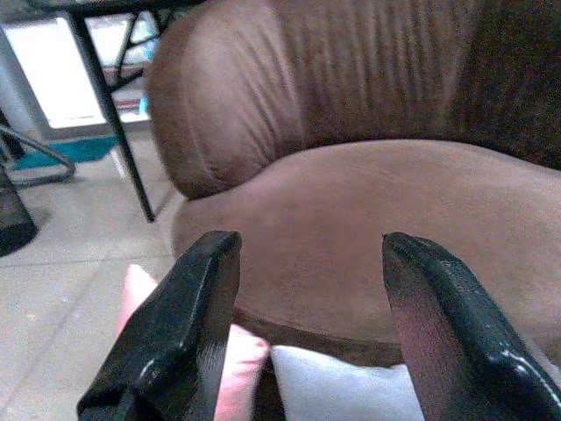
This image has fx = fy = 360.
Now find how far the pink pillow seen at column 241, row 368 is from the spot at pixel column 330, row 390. 0.123 metres.
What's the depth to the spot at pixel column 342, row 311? 0.410 metres.
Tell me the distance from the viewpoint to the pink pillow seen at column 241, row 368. 0.435 metres.
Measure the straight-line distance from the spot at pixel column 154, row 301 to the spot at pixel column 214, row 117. 0.577 metres.
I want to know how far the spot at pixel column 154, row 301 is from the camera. 0.068 metres.
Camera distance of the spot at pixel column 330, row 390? 0.363 metres.
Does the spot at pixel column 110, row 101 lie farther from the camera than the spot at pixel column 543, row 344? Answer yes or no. Yes.
